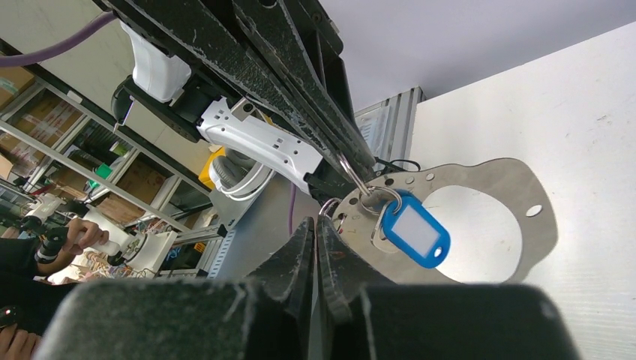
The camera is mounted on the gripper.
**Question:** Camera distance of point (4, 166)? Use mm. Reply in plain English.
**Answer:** From the lens, point (4, 166) is about 2330 millimetres away.

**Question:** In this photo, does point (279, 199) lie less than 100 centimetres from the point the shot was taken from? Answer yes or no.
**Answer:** yes

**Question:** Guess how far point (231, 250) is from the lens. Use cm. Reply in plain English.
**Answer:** Looking through the camera, point (231, 250) is about 77.5 centimetres away.

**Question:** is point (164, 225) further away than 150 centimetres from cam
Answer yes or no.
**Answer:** yes

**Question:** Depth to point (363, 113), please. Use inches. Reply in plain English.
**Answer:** Point (363, 113) has a depth from the camera of 29.5 inches.

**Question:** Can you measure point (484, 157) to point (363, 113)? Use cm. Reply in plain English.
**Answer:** Point (363, 113) lies at a distance from point (484, 157) of about 34.1 centimetres.

